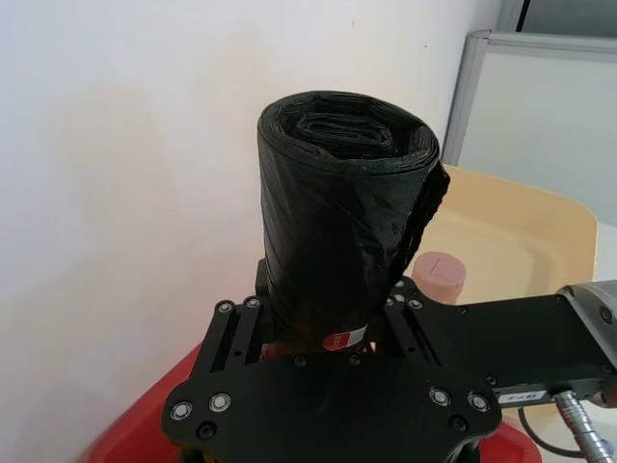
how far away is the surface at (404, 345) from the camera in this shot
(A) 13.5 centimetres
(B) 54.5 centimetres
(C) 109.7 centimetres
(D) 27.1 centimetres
(A)
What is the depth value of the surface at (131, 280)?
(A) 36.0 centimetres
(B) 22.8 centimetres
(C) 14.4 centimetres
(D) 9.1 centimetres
(B)
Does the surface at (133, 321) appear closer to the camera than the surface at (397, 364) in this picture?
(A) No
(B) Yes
(A)
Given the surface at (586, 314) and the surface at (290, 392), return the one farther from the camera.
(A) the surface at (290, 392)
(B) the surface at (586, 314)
(B)
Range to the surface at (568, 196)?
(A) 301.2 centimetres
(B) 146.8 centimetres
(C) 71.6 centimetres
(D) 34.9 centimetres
(C)
